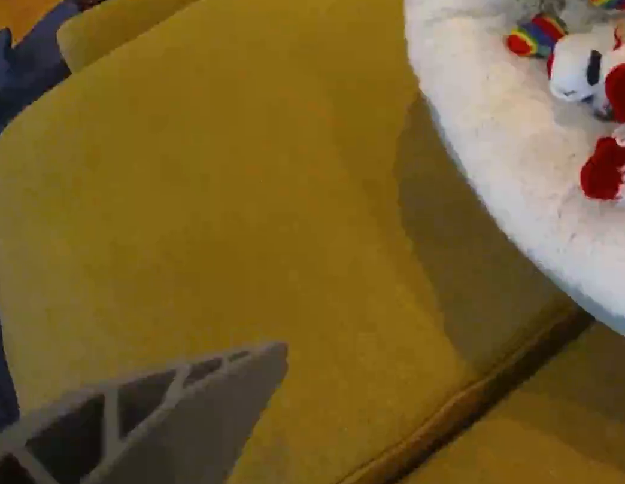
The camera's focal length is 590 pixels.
Looking through the camera, the spot at (243, 18) is about 64 centimetres away.
Of the spot at (552, 58) and the spot at (504, 457), the lower depth value goes to the spot at (552, 58).
The estimated depth of the spot at (549, 236) from the camera is 27 centimetres.
A string stretched from the spot at (524, 380) to the spot at (504, 457) would measure 6 centimetres.
Out of the spot at (482, 471) and the spot at (308, 154), the one further from the camera is the spot at (308, 154).
From the viewpoint of this photo, the spot at (524, 380) is 38 centimetres away.
